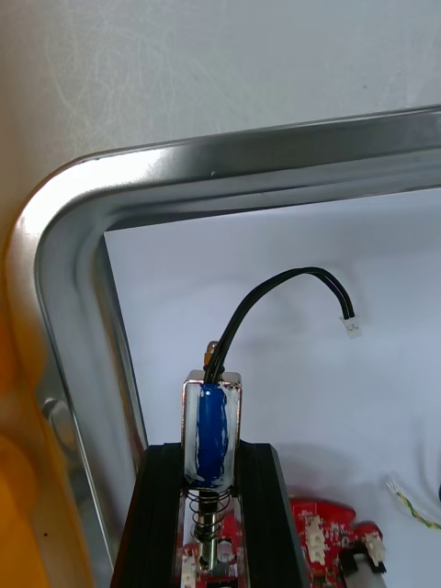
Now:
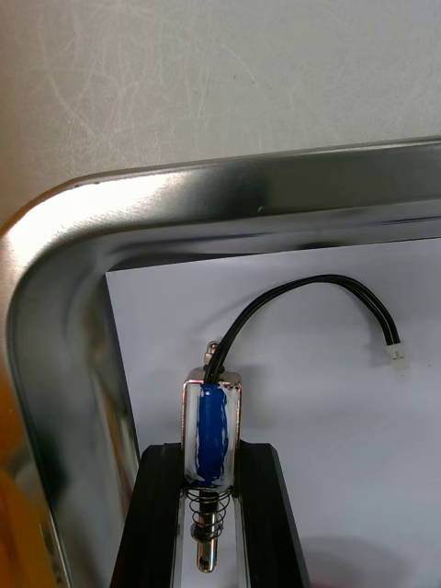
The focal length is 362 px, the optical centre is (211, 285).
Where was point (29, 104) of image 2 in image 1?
[40, 104]
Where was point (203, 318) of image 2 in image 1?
[181, 268]
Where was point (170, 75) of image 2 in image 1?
[148, 79]
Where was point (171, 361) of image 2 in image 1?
[157, 303]
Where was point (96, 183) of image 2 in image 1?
[97, 159]
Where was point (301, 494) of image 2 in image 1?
[266, 410]
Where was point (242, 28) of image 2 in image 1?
[201, 42]
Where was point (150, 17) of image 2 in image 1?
[130, 35]
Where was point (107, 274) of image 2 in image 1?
[106, 233]
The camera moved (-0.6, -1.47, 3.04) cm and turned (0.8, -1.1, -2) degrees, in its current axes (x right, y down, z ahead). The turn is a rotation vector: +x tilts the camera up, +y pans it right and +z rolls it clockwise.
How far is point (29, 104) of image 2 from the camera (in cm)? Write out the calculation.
Same point in image 1: (40, 104)
Lens distortion: small
With the camera's turn undone = (40, 104) rotated by (-0.8, 1.1, 2) degrees = (56, 106)
Disparity in x = 56 − 29 = 27 px
Pixels from centre = 56 − 211 = -155 px
Depth = (focal length × move right − pixels from centre × move ahead) / disparity = (362 × (-0.6) − (-155) × 3.04) / 27 = (-217.2 − (-471.2)) / 27 = 254 / 27 = 9.4 cm
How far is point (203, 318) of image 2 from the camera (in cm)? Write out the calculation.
Same point in image 1: (181, 268)
Lens distortion: small
With the camera's turn undone = (181, 268) rotated by (-0.8, 1.1, 2) degrees = (189, 272)
Disparity in y = 272 − 318 = -46 px
Pixels from centre = 272 − 285 = -13 px
Depth = (focal length × move down − pixels from centre × move ahead) / disparity = (362 × (-1.47) − (-13) × 3.04) / (-46) = (-532.14 − (-39.52)) / (-46) = -492.62 / (-46) = 10.7 cm
